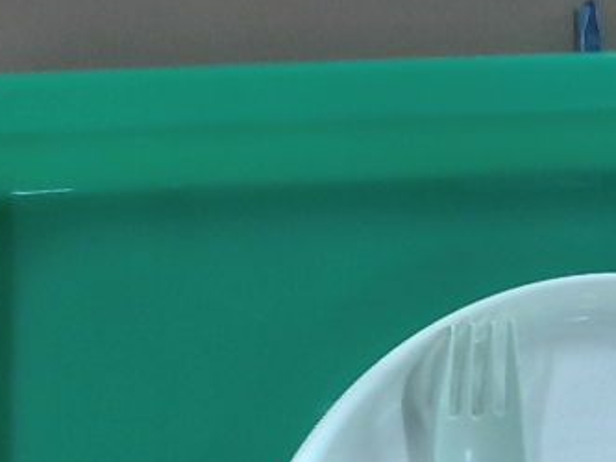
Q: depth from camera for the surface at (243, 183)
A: Approximately 22.1 cm.
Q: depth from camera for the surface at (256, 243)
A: Approximately 22.2 cm.
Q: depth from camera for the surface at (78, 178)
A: Approximately 21.7 cm.
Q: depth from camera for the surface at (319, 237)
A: Approximately 22.2 cm.
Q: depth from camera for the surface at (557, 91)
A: Approximately 19.6 cm.
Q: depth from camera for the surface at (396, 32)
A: Approximately 23.5 cm.
